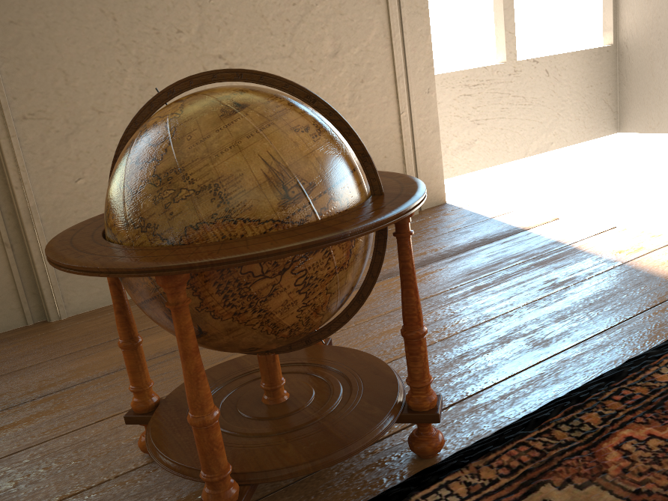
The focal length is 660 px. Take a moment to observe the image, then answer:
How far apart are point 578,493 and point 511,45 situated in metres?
6.51

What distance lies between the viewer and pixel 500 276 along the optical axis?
415 cm

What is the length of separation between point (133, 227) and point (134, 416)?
0.98 m

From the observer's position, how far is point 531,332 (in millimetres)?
3306

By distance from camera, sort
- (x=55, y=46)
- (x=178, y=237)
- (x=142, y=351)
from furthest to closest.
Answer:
1. (x=55, y=46)
2. (x=142, y=351)
3. (x=178, y=237)

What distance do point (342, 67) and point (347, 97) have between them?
0.24 metres

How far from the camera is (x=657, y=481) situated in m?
2.07

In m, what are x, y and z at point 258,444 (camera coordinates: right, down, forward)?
(-0.25, 0.65, 2.21)

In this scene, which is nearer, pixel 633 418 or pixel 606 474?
pixel 606 474

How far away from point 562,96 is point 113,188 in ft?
23.9

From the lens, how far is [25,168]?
14.0 feet

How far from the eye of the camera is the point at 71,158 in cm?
442

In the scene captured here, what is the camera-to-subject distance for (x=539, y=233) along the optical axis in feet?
16.2

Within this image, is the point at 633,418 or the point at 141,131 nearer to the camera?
the point at 141,131

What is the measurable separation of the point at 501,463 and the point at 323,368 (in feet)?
2.64

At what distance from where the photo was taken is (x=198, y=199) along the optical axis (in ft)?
6.14

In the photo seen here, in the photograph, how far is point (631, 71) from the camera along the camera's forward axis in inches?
336

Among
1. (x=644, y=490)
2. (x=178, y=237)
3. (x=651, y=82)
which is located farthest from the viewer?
(x=651, y=82)

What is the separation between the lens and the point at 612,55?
8587 millimetres

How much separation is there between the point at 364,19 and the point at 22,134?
2.76m

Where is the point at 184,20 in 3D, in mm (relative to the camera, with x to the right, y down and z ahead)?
(-1037, -1596, 4666)

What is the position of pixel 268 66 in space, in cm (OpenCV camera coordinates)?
(-49, -139, 505)
